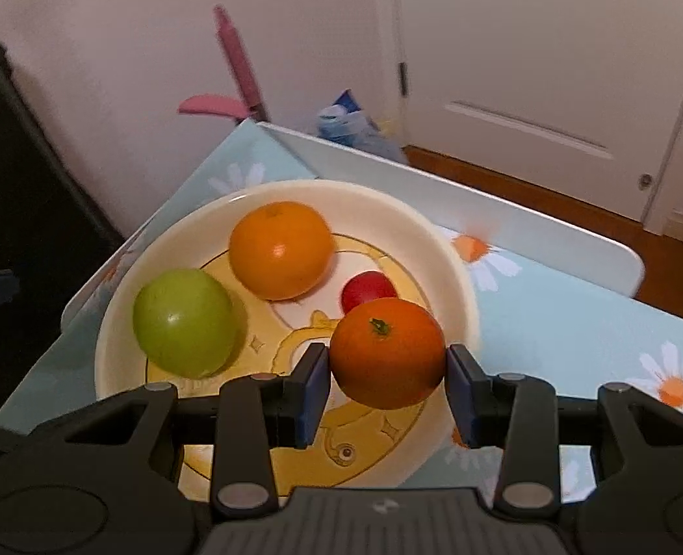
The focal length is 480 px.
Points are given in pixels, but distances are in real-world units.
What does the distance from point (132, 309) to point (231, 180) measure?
0.11m

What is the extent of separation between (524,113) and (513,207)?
41.51 inches

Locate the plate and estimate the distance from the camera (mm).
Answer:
[118, 314], 256 mm

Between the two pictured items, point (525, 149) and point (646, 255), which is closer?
point (646, 255)

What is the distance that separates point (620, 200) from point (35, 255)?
132.7cm

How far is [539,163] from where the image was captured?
124.8 centimetres

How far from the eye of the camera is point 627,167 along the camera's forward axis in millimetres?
1071

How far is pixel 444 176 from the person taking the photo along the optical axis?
1.39m

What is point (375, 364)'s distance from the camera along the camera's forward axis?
130 mm

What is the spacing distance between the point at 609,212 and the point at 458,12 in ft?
2.29

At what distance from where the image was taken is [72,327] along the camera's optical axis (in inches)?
10.19

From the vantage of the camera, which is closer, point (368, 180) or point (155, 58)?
point (368, 180)

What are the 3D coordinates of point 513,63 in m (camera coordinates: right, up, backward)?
(0.420, 0.526, -1.057)

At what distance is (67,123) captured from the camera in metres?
0.62

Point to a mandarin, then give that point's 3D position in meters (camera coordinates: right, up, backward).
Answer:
(386,351), at (0.012, -0.020, -0.130)

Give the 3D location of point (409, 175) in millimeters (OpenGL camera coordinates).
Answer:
(40, 60, -281)

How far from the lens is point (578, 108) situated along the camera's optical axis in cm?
104.1

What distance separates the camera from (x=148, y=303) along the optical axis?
0.23 meters

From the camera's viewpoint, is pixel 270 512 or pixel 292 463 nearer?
pixel 270 512
